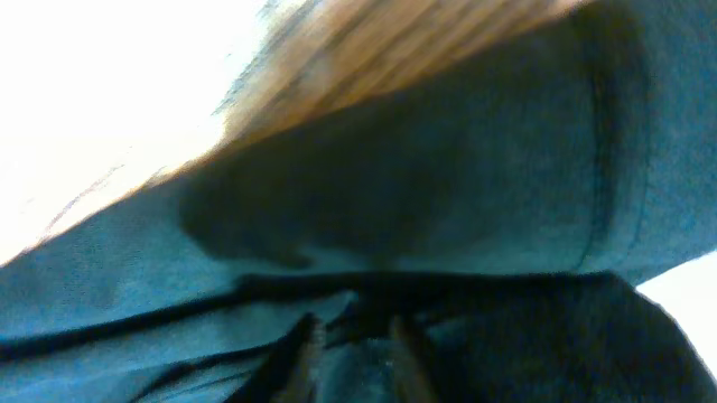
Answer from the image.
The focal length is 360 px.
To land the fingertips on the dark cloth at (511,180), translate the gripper four centimetres to the right, four centimetres up and one centimetre forward.
